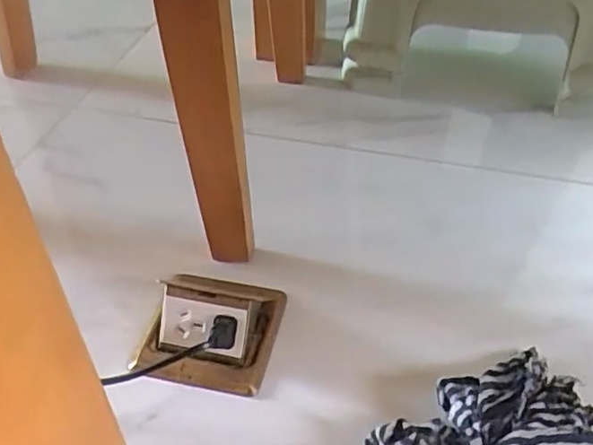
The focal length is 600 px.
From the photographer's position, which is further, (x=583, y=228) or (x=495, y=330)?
(x=583, y=228)

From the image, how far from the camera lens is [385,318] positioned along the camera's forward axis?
0.552m

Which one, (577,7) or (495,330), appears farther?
(577,7)

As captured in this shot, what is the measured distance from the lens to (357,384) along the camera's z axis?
1.657 ft

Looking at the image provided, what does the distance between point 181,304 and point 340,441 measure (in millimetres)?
170

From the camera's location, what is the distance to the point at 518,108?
80.4 cm

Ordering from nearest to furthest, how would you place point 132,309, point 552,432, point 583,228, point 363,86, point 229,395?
1. point 552,432
2. point 229,395
3. point 132,309
4. point 583,228
5. point 363,86

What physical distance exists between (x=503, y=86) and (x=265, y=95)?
31.8 centimetres

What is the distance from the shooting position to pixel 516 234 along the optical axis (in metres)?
0.614

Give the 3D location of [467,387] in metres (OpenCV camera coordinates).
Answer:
(0.129, 0.124, 0.454)

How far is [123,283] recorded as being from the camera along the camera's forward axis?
58.0 cm

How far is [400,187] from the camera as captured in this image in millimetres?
685

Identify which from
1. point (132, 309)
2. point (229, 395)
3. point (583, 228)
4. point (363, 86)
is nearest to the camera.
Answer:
point (229, 395)

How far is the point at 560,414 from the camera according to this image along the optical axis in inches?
17.22

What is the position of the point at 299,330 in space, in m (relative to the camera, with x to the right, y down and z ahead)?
(0.002, 0.097, 0.545)

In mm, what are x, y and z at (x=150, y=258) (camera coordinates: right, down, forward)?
(-145, 36, 602)

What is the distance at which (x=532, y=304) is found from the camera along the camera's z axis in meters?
0.555

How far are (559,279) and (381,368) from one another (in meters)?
0.201

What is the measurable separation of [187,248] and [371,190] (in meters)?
0.219

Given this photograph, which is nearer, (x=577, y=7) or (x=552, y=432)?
(x=552, y=432)

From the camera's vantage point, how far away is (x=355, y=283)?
584mm

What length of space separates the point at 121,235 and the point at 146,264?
55 mm

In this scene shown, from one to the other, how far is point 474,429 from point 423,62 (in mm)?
519
